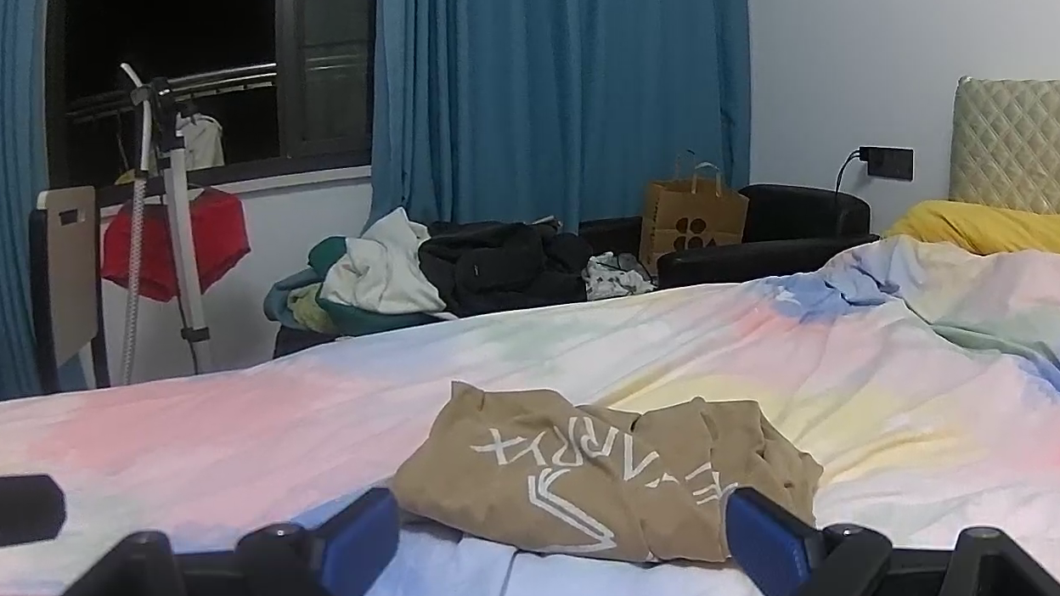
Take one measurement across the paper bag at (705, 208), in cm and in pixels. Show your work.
True size ≈ 33.7 cm
Edge pixels: (641, 233), (741, 195)
Size in pixels = √((741 - 641)² + (233 - 195)²) = 107 px
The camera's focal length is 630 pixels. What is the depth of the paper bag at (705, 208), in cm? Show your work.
Distance = focal length · true size / size in pixels = 630 · 33.7 / 107 = 198.4 cm
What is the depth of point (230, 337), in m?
1.808
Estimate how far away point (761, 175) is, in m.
2.136
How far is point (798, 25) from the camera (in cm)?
175.5
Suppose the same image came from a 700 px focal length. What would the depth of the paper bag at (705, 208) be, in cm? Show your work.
Distance = focal length · true size / size in pixels = 700 · 33.7 / 107 = 220.5 cm
